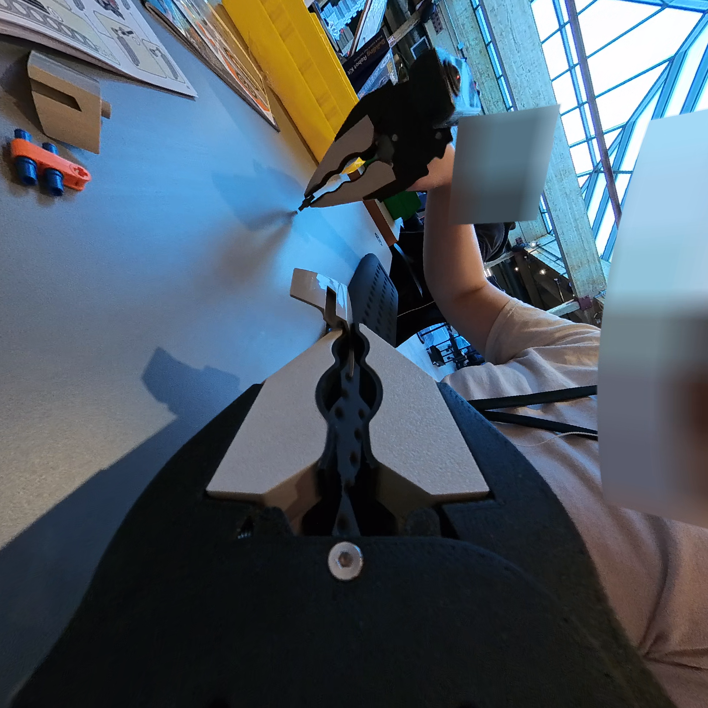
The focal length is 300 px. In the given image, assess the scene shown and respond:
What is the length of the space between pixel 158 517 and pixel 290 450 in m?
0.029

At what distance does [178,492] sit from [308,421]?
33 mm

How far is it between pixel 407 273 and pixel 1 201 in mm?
1115

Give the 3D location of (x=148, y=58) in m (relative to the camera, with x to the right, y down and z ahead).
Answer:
(-0.154, -0.221, 0.222)

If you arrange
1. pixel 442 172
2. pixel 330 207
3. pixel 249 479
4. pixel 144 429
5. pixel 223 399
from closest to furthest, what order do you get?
pixel 249 479 < pixel 144 429 < pixel 223 399 < pixel 442 172 < pixel 330 207

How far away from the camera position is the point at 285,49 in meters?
0.458

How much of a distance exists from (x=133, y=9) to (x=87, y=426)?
1.086ft

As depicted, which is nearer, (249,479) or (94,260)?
(249,479)

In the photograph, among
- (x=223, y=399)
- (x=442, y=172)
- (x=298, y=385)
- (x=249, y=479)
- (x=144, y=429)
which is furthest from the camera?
(x=442, y=172)

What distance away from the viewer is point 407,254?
118.5cm

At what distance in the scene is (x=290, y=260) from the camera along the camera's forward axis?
287 millimetres

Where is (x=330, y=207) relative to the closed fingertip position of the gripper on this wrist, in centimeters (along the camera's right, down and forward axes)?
(-3.7, -22.6, 33.5)

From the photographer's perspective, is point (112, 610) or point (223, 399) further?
point (223, 399)

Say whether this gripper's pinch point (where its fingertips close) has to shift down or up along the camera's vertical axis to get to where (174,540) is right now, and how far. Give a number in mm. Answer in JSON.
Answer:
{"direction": "down", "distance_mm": 50}

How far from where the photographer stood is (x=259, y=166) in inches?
12.54

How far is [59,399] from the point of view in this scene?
0.329 ft

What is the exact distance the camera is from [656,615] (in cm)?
20.6

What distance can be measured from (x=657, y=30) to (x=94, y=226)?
8.213 m

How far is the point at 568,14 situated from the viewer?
14.668 feet

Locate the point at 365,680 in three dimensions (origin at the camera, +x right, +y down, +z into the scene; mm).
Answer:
(2, 42, 39)

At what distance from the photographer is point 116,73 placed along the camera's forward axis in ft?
0.623

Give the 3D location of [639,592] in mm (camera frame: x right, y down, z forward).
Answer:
(202, 169, 211)

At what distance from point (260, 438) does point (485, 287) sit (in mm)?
504

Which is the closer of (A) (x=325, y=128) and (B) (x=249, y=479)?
(B) (x=249, y=479)

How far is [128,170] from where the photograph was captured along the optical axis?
0.166 meters

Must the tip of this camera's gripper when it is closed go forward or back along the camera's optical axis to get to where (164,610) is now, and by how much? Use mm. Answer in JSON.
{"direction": "back", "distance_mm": 108}

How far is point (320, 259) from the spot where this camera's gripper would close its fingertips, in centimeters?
23.1
